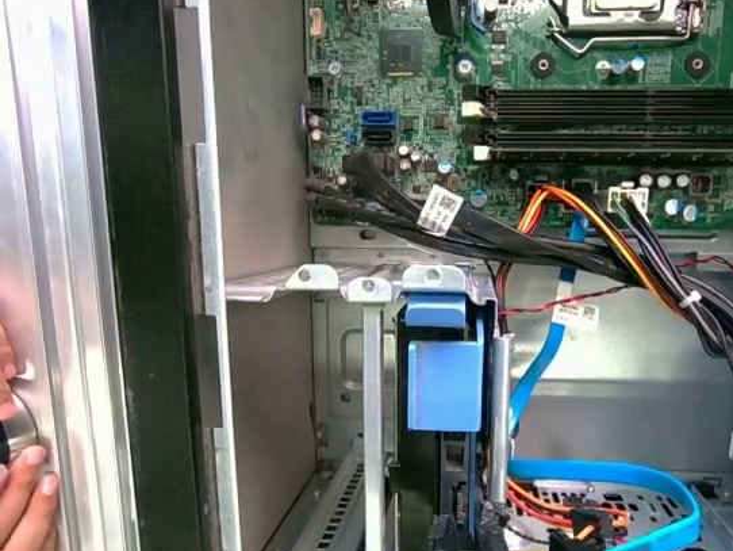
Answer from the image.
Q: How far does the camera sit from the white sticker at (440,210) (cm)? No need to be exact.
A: 21 centimeters.
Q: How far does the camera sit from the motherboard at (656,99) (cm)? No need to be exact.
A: 26 centimeters.
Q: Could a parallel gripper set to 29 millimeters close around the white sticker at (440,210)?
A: Yes.
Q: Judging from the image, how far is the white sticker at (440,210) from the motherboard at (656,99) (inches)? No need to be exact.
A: 5 inches.
